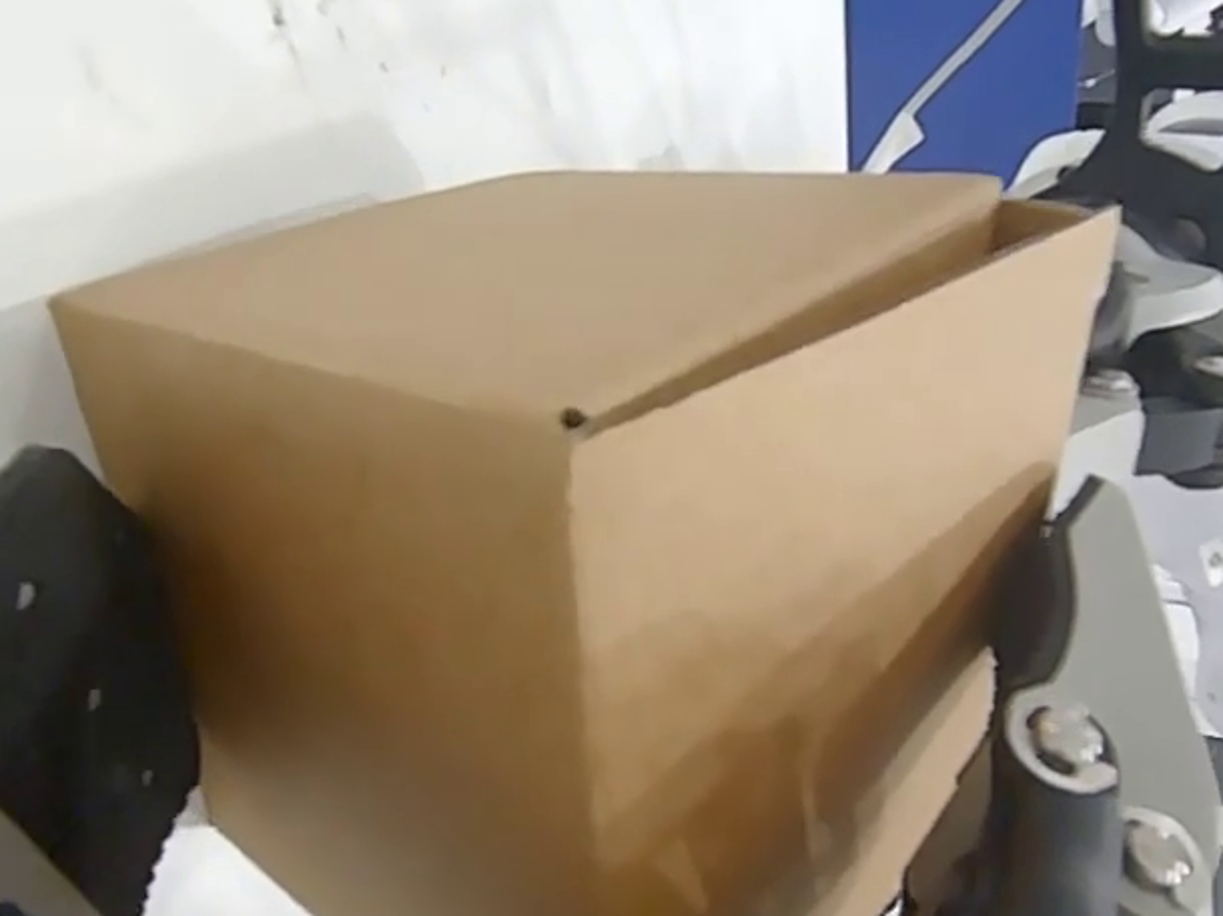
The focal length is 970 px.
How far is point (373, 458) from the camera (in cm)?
7.8
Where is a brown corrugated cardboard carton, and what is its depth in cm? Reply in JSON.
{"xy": [582, 524], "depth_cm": 6.7}
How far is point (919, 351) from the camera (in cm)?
9.0
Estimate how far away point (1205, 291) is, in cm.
18.1
